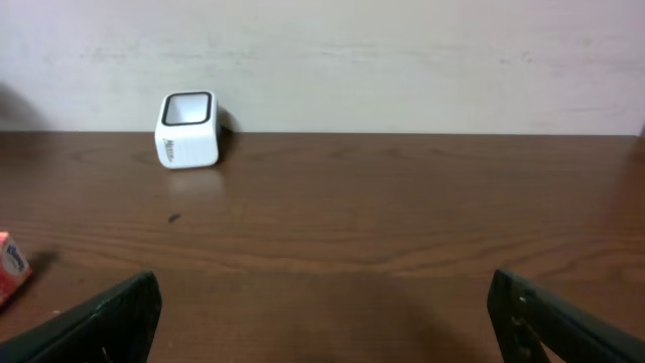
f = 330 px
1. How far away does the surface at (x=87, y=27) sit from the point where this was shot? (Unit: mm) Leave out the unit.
545
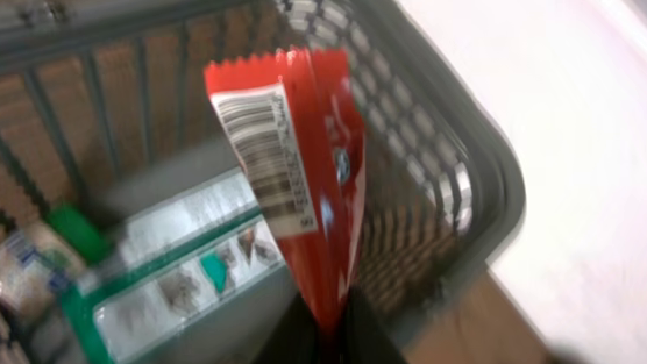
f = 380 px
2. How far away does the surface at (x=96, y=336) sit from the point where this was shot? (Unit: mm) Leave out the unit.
366
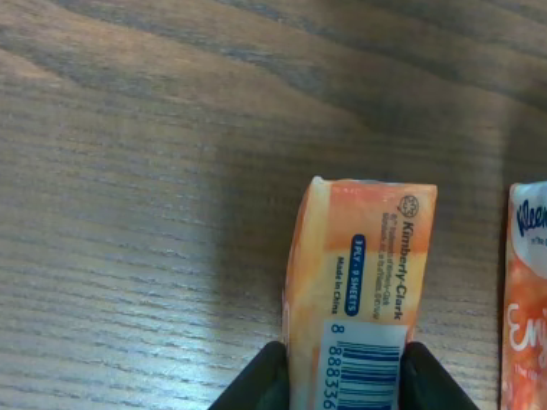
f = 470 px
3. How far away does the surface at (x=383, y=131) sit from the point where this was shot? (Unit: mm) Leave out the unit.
137
